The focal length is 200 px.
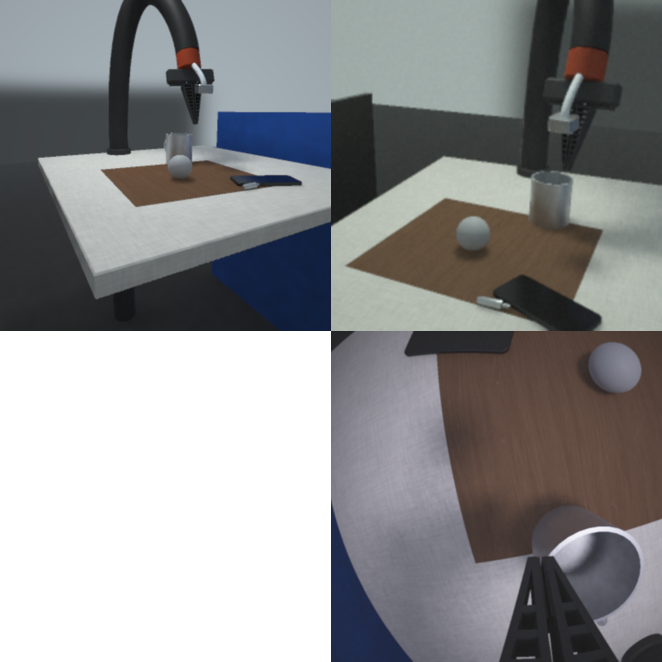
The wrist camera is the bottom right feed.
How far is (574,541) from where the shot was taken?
0.635 feet

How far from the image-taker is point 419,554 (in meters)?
0.226

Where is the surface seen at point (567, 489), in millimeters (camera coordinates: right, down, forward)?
(73, -8, 193)

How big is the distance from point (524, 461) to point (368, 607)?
42.8 cm

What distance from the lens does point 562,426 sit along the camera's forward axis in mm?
186

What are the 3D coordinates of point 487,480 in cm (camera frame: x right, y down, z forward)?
(-1.0, -1.7, 20.3)

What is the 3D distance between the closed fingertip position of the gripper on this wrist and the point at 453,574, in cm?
16.9

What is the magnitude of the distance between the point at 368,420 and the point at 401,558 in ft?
0.622

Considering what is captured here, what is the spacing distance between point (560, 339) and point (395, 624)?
18.77 inches

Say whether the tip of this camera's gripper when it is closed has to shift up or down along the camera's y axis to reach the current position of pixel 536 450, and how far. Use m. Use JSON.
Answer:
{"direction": "up", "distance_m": 0.079}

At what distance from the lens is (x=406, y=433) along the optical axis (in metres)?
0.211

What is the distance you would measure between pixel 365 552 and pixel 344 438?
0.558 feet

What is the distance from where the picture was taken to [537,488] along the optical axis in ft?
0.646

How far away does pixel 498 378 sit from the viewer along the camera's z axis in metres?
0.190

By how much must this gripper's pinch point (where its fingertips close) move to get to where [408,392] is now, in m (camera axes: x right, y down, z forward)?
(-0.134, -0.160, 0.123)

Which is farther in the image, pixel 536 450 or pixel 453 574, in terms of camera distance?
pixel 453 574

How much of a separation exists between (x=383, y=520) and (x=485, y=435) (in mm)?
169

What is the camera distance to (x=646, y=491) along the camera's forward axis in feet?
0.588

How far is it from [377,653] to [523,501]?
0.437m

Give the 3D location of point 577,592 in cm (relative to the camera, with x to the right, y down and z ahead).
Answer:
(7.4, 9.0, 15.7)

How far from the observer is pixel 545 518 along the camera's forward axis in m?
0.183

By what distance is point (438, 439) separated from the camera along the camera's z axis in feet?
0.677
